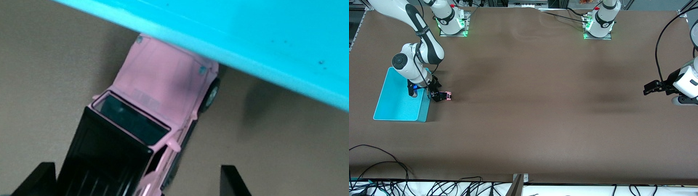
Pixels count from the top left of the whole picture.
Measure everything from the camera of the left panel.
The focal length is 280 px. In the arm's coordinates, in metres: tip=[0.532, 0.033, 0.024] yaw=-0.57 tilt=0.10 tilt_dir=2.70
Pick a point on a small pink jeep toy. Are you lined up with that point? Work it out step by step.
Small pink jeep toy: at (158, 110)
Spot straight below the gripper: (140, 170)
Gap right in the image ≈ 0.012 m
Gap up in the image ≈ 0.040 m
Image right, in the arm's axes = (cos(yaw), sin(yaw)) = (cos(-0.57), sin(-0.57)) = (0.842, -0.540)
Image up, in the arm's axes = (-sin(yaw), cos(yaw)) = (0.540, 0.842)
Move = gap right × image right + gap up × image up = 0.012 × (0.842, -0.540) + 0.040 × (0.540, 0.842) = (0.032, 0.027) m
Target = tip + move = (0.532, 0.033) + (0.032, 0.027) = (0.564, 0.060) m
Length of the move = √(0.032² + 0.027²) = 0.042 m
Lined up (within 0.02 m)? 0.042 ≥ 0.02, so no
